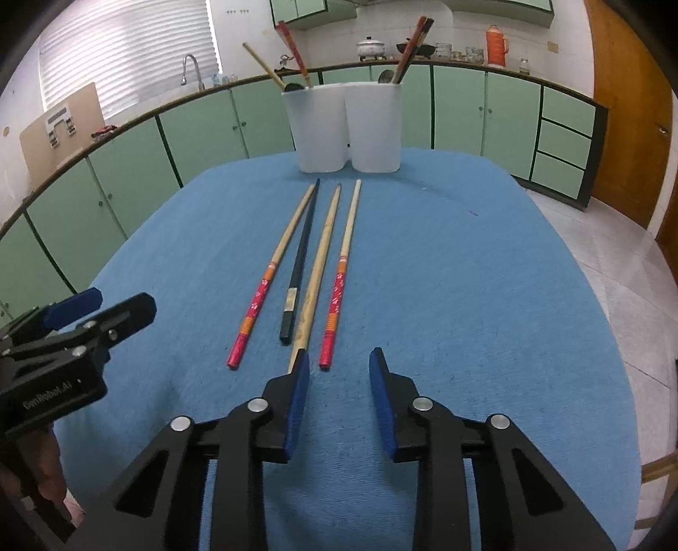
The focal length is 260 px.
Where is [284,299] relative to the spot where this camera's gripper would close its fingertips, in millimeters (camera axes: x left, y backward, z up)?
(38, -47, 30)

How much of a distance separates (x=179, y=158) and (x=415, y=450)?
5.241 ft

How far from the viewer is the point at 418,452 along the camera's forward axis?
64mm

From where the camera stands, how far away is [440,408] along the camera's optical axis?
0.074 meters

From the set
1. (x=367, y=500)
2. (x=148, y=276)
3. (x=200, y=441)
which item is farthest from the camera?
(x=148, y=276)

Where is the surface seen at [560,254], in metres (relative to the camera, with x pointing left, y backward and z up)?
(-0.206, -0.176, 0.032)

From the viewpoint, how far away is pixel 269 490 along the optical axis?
91 mm

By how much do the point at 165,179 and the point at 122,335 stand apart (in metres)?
1.464

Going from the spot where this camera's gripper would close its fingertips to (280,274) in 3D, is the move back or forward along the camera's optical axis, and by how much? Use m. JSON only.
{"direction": "forward", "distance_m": 0.066}

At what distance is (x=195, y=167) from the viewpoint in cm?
122.3

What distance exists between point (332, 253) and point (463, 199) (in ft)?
0.535

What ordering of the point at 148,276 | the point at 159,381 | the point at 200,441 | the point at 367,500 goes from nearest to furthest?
the point at 200,441
the point at 367,500
the point at 159,381
the point at 148,276

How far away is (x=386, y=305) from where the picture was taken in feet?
0.533

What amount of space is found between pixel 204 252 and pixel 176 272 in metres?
0.035

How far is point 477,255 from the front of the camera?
0.185 metres

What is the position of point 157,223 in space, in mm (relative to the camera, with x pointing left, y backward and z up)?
(281, -322, 102)

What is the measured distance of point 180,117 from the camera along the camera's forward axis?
0.996m

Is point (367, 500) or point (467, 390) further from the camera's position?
point (467, 390)

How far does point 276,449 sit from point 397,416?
0.039 m

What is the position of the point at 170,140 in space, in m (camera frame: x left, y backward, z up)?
(0.918, -1.024, 0.805)

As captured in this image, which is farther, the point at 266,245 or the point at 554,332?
the point at 266,245

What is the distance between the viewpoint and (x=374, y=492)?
8.7 centimetres

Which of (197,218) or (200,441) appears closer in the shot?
(200,441)

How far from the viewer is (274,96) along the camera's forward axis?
1404mm

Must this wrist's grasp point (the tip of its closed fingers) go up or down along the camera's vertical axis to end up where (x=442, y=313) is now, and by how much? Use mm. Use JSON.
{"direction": "up", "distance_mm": 21}

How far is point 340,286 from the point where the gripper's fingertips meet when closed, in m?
0.058

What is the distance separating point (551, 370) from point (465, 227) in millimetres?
147
